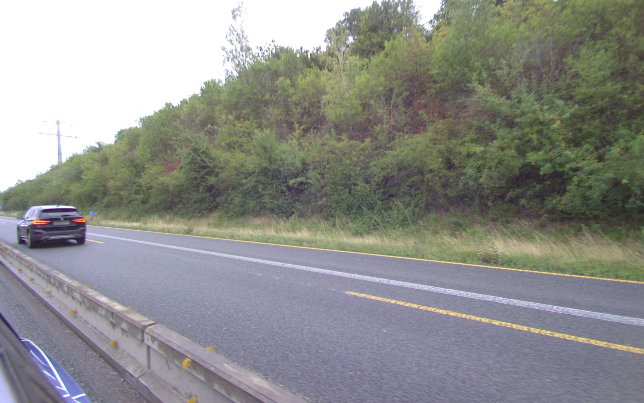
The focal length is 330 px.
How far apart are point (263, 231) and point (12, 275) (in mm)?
8954

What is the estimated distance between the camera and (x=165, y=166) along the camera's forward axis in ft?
113

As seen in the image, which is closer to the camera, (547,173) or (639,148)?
(639,148)

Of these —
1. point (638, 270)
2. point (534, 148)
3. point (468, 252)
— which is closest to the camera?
point (638, 270)

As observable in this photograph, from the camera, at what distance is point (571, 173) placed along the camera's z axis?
9729 millimetres

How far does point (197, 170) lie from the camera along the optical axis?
23.1 meters

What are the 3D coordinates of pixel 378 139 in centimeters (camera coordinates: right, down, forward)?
(328, -316, 1780)

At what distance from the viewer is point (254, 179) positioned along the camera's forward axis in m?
19.3

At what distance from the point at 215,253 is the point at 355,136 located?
11.8 m

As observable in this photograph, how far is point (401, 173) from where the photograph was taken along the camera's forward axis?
536 inches

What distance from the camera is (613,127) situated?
33.1ft

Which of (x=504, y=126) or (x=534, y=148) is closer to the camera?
(x=534, y=148)

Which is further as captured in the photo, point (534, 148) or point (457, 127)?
point (457, 127)

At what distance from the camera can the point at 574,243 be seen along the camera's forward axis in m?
8.79

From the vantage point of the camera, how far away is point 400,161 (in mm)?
13273

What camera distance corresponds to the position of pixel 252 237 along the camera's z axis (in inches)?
589

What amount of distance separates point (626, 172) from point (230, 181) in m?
18.4

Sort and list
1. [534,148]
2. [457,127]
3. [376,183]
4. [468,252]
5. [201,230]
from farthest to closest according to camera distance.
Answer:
[201,230] → [376,183] → [457,127] → [534,148] → [468,252]

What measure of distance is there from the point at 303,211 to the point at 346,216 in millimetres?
2967

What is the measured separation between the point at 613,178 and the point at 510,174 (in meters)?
2.48

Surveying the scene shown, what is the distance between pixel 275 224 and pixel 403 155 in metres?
7.80

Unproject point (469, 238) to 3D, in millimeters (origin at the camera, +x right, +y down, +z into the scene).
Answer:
(4516, 1095, 9887)

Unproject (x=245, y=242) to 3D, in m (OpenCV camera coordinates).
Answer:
(-3.03, 1.72, 14.18)
